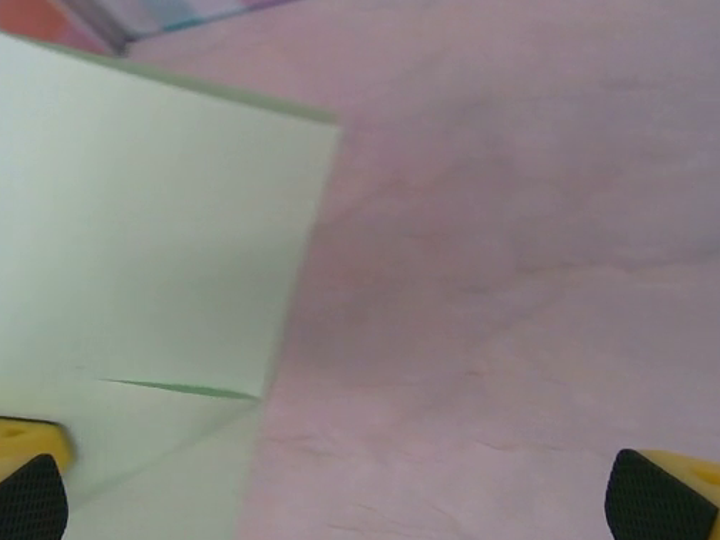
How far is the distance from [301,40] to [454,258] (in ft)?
1.19

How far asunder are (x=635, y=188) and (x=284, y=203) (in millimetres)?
319

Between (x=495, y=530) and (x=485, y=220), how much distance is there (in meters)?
0.22

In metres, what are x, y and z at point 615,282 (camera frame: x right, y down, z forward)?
(0.166, 0.008, 0.375)

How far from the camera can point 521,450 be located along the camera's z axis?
35.6cm

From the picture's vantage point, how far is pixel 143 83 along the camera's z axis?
143 mm

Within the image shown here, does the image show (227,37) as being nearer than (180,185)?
No

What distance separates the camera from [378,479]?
388mm

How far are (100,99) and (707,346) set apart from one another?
345 mm

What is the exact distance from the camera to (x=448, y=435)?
380 millimetres

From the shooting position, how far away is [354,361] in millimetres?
436

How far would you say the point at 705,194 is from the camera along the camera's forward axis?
0.37 m

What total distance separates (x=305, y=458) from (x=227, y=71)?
1.613 feet

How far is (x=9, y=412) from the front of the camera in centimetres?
17.7

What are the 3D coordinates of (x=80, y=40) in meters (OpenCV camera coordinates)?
(-0.429, -0.353, 0.830)

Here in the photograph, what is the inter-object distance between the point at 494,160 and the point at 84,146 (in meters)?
0.36

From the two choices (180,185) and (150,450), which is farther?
(150,450)

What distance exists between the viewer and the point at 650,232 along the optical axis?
0.38 meters

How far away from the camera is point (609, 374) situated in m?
0.35

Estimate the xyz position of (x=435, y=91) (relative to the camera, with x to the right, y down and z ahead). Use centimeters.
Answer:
(6.9, -16.3, 51.7)

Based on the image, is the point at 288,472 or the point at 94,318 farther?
the point at 288,472

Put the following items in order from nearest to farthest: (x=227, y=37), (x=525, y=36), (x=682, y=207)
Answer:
(x=682, y=207) < (x=525, y=36) < (x=227, y=37)

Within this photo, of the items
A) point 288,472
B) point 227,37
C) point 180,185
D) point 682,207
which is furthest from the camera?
point 227,37
